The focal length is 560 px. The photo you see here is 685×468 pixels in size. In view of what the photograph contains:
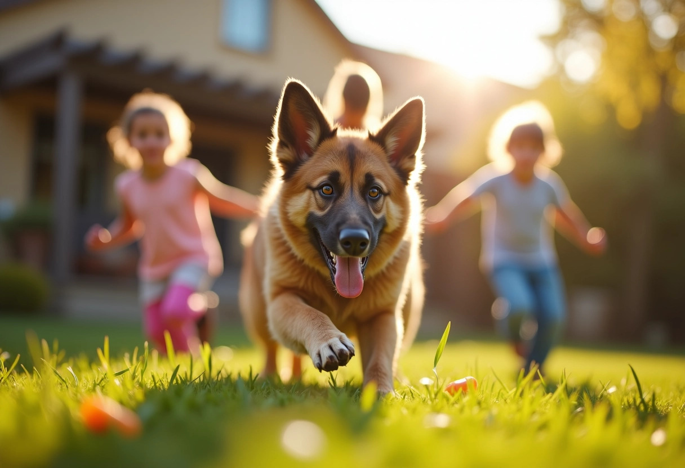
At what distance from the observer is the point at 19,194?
12.9 metres

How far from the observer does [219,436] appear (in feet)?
4.91

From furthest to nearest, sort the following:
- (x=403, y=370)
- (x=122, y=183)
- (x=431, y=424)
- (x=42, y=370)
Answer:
1. (x=122, y=183)
2. (x=403, y=370)
3. (x=42, y=370)
4. (x=431, y=424)

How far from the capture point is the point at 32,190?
13258 mm

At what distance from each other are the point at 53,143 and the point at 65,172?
11.9 feet

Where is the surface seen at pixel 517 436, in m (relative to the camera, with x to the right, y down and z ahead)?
(0.54, 0.62, 1.71)

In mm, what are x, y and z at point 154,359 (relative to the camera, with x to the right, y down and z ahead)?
(-1076, 721, 3203)

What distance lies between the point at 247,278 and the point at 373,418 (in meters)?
2.80

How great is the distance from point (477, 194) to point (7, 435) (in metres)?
4.75

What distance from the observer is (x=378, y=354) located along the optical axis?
2.99 metres

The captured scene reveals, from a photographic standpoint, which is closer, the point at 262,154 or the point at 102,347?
the point at 102,347

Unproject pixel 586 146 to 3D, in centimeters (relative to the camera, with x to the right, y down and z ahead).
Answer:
(634, -228, 1453)

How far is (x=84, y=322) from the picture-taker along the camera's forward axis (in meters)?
9.16

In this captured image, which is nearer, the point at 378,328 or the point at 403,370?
the point at 378,328

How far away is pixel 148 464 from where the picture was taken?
127 centimetres

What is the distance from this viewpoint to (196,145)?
48.9 ft

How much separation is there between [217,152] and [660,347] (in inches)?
473

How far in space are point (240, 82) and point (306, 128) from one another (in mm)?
9562

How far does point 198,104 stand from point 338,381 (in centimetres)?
1073

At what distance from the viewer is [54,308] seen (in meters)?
10.3

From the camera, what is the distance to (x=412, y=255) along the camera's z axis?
352 centimetres

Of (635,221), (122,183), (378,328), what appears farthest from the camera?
(635,221)

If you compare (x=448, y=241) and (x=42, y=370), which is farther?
(x=448, y=241)
